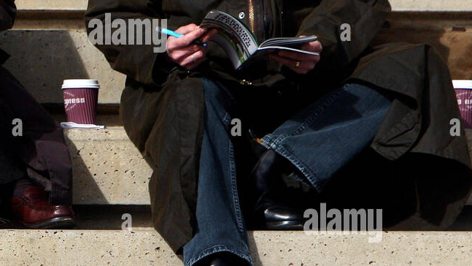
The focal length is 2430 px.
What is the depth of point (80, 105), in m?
6.969
